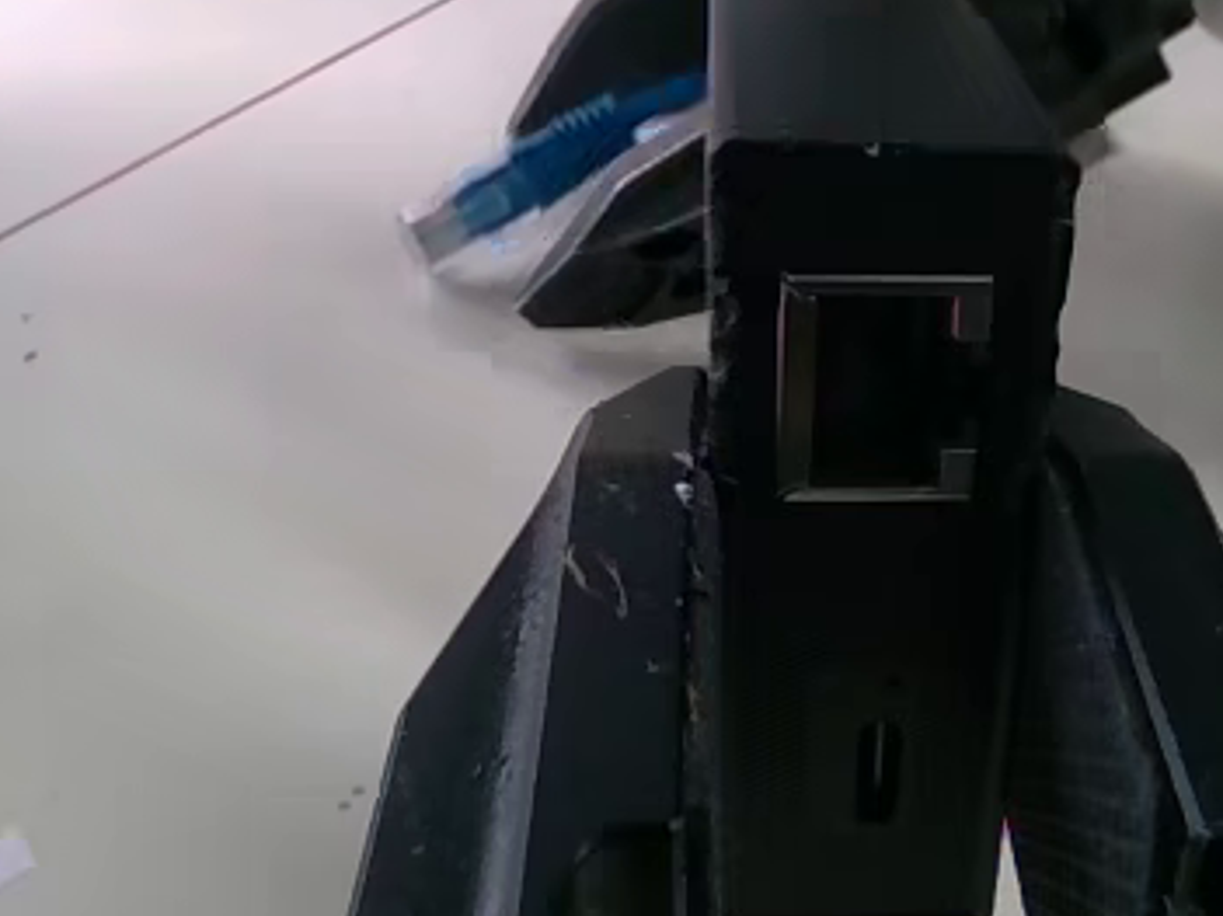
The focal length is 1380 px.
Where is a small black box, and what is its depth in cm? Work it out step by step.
Location: (872, 471)
Edges: (709, 444), (1040, 444)
Size in the image = 1040 - 709 = 331 px
Physical size ≈ 1.9 cm
Distance = focal length · physical size / size in the image = 1380 · 1.9 / 331 = 7.9 cm
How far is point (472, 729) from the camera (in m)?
0.063
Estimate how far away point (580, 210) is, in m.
0.186
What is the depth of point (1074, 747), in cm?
7.1
